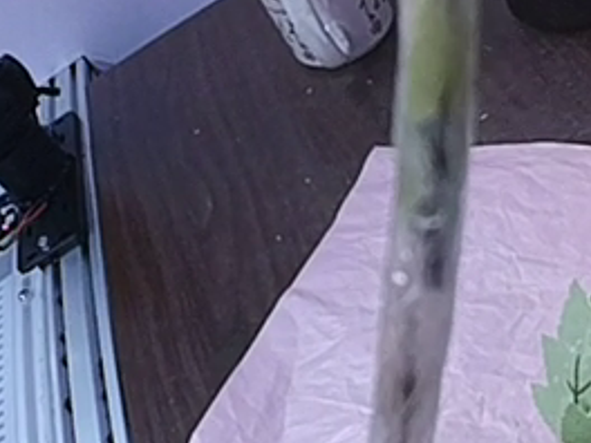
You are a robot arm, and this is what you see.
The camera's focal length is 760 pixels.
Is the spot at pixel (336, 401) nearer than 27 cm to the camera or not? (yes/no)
no

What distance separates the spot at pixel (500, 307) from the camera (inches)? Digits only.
14.7

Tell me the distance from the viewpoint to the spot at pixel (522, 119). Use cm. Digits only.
46.2

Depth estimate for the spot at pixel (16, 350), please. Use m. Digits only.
0.548

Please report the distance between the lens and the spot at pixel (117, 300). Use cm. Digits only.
53.0

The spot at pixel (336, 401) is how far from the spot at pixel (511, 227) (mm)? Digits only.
132

